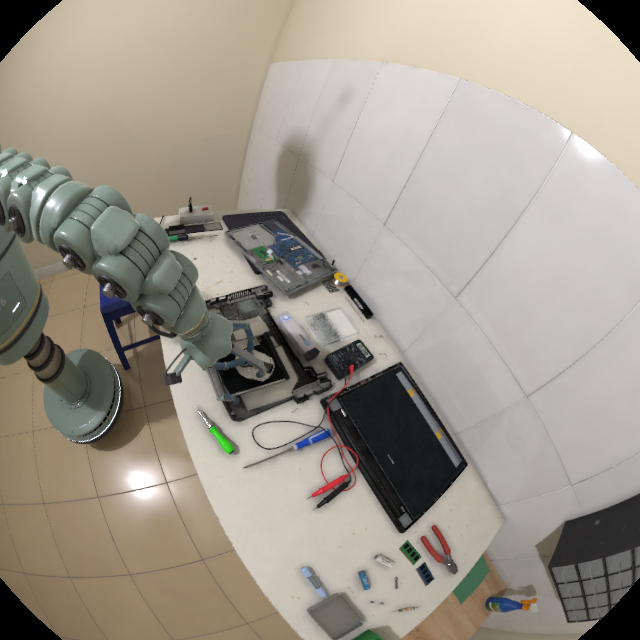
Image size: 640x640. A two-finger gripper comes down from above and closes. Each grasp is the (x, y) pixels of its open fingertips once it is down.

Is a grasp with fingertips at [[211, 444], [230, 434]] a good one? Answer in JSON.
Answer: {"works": true}

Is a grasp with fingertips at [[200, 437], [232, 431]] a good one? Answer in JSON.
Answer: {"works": true}

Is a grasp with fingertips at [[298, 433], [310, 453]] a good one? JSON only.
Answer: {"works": true}

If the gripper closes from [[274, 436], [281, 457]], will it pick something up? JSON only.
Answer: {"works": false, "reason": "off_balance"}

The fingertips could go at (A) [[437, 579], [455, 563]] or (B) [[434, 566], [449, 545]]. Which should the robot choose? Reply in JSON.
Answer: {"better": "B", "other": "off_balance"}

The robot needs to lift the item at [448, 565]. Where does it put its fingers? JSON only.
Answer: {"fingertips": [[429, 565], [450, 540]]}

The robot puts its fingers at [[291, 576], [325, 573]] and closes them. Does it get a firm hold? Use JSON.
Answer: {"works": true}

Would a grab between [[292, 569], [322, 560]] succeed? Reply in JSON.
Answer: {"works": false, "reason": "off_balance"}

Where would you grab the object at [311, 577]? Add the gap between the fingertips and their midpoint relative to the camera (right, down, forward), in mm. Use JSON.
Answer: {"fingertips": [[304, 590], [327, 580]], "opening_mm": 50, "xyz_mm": [-8, 501, 273]}

